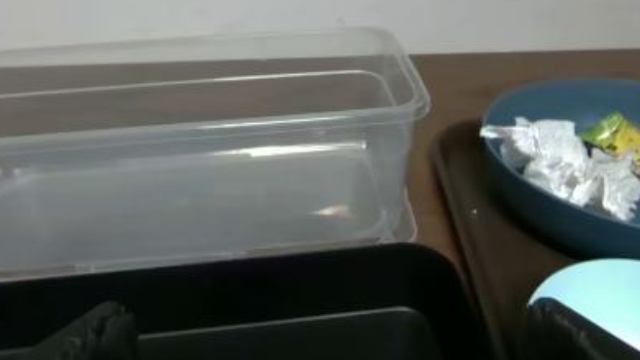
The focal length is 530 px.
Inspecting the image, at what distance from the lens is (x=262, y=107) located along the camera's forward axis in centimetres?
40.9

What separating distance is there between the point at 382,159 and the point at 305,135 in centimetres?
5.0

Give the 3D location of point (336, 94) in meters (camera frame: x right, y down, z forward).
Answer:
(0.012, -0.066, 0.402)

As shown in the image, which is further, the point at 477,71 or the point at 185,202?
the point at 477,71

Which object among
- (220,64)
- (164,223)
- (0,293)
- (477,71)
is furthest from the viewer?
(477,71)

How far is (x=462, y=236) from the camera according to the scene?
0.352 meters

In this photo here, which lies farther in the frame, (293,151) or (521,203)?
(521,203)

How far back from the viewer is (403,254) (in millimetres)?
291

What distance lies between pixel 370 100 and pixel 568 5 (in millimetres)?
322

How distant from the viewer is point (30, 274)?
13.09 inches

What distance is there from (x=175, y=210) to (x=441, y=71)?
0.357 metres

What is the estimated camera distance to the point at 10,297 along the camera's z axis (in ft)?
0.912

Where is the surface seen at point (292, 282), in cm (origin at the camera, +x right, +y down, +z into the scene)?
(-1.5, 5.4, 29.1)

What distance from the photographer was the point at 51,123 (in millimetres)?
402

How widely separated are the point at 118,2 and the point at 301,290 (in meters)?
0.416

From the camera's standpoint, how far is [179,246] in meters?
0.333

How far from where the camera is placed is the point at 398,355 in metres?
0.281
